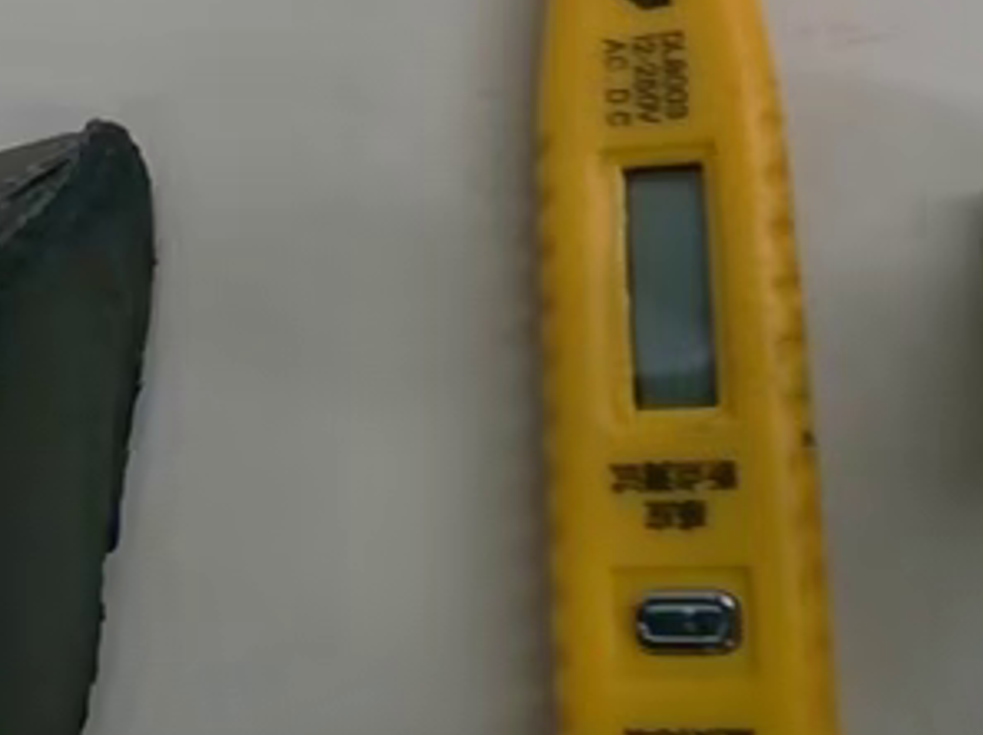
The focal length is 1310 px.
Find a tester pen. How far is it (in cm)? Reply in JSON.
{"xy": [663, 283], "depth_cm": 8.9}
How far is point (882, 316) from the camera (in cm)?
9.8
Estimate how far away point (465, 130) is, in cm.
10.3
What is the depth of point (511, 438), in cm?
9.4
